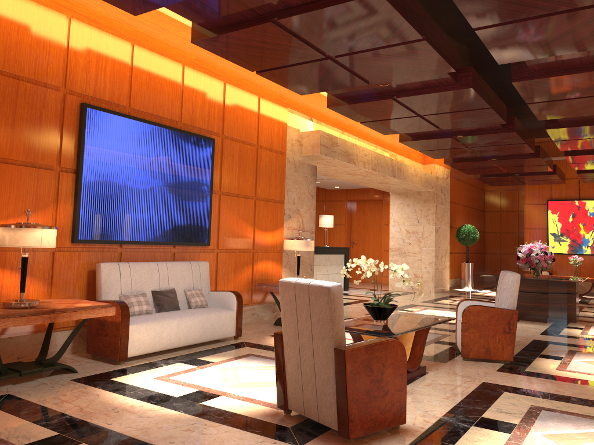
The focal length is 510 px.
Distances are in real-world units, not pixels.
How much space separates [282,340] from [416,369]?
5.86ft

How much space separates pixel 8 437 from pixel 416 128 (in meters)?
7.56

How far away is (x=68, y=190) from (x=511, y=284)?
187 inches

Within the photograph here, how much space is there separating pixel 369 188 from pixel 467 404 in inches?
459

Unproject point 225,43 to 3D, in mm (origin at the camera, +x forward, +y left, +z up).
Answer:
(5429, 751, 1673)

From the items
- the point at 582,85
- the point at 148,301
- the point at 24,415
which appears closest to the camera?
the point at 24,415

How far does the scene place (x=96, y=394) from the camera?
12.9ft

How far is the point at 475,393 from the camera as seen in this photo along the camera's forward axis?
14.1 feet

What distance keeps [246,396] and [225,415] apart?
0.45 meters

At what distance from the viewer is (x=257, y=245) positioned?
7.81 meters

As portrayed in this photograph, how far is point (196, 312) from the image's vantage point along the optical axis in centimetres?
580

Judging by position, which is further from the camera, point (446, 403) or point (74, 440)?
point (446, 403)

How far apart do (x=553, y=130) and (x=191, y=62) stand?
620 cm

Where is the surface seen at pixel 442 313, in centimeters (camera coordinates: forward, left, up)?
(945, -267, -206)

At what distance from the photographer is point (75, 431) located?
3.17m

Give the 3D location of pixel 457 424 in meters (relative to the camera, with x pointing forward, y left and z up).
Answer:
(3.51, -1.10, -1.52)

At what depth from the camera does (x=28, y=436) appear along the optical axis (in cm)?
306

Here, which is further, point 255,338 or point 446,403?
point 255,338

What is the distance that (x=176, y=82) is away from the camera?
21.2 ft

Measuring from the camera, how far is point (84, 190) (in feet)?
17.4

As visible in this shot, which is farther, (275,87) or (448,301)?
(448,301)

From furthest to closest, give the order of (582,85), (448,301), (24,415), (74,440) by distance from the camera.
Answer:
(448,301), (582,85), (24,415), (74,440)

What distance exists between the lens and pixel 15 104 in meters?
4.78
